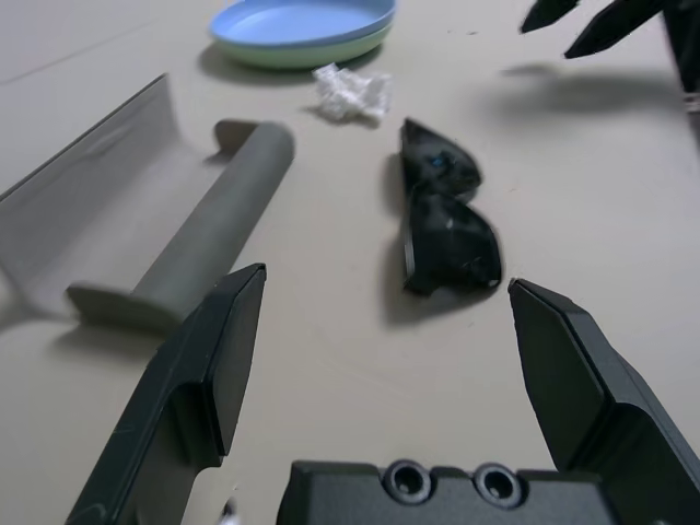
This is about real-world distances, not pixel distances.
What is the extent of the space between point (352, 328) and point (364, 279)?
0.031 m

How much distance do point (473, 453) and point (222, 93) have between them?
34.6 cm

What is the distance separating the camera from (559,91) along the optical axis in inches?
14.34

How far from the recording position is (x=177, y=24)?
0.513m

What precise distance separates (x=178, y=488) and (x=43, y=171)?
17.5 cm

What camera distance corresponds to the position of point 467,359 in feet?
0.606

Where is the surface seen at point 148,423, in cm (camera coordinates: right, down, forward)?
(-3.3, 2.6, 7.0)

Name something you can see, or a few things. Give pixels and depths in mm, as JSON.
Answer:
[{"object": "pale green plate", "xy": [327, 49], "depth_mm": 388}]

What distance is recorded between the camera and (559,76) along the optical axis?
385 mm

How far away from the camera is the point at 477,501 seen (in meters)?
0.056

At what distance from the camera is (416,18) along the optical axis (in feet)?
1.688

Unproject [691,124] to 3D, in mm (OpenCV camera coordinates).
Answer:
(263, -109, 324)

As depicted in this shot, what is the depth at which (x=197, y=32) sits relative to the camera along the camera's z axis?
0.491 meters

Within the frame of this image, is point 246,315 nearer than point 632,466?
No

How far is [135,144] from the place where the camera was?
25.2 centimetres

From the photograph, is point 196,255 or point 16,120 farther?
point 16,120

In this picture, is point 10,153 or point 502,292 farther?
point 10,153

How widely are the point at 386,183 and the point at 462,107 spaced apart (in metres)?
0.125
